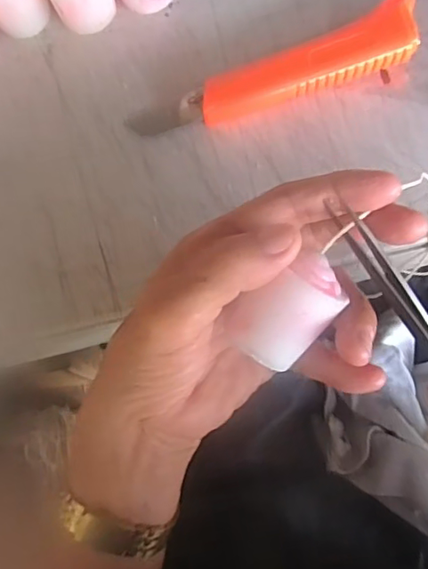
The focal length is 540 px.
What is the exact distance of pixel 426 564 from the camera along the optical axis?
38.9 centimetres

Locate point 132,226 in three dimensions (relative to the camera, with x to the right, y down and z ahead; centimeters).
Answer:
(-4.4, -3.2, 29.0)

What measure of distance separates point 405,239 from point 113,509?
0.555 feet

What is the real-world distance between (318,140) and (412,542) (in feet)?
0.956

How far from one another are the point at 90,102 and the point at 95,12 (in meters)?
0.051

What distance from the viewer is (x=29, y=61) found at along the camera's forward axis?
31.3 centimetres

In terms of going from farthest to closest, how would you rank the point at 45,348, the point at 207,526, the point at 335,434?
the point at 335,434 > the point at 207,526 > the point at 45,348

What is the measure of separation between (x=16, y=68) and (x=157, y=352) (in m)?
0.214

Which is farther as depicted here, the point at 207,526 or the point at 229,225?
the point at 207,526

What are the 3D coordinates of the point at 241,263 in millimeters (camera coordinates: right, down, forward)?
(10, -8, 191)

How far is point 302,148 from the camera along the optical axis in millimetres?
299

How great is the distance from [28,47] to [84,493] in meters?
0.250

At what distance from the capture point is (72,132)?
0.301 metres

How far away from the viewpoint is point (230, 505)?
39.5cm

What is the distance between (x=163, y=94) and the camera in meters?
0.307

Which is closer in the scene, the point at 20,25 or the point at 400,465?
the point at 20,25

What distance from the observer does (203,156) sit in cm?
29.8

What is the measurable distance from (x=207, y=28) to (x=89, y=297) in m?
0.175

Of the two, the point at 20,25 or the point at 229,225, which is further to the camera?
the point at 20,25

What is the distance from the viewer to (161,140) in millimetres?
300

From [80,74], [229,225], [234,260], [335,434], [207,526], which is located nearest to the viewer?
[234,260]

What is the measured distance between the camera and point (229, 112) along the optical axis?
291 mm

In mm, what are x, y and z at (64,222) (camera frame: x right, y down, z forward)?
(-81, -34, 291)
